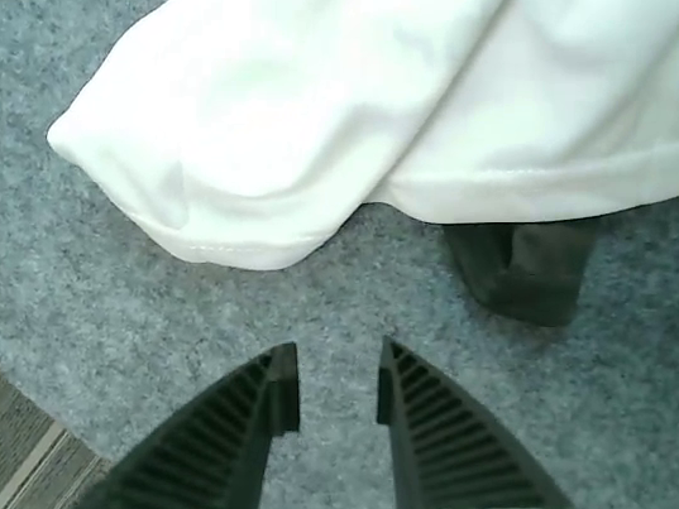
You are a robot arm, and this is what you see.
Prompt: Does the gap between the lens and the white shirt at 345,99 exceed 200 mm? Write 1 for yes and 0 for no.
Response: 0

Prompt: Guess how far the dark garment at 524,270 is from the lens.
Response: About 187 mm

Prompt: Can you tell me which is farther away, point 237,47 or point 139,508?
Response: Point 237,47

Prompt: What depth would a depth sensor at the camera report for point 496,508?
Response: About 82 mm

Prompt: Tell me the distance from the camera to point 551,67.
Response: About 159 mm

Prompt: In terms of depth, which comes first from the camera: point 43,255 or point 477,425?
Response: Point 477,425

Prompt: I'd like the distance from the camera to point 446,406.
Response: About 107 mm

Prompt: what is distance between the white shirt at 345,99 and point 477,425
Response: About 98 mm

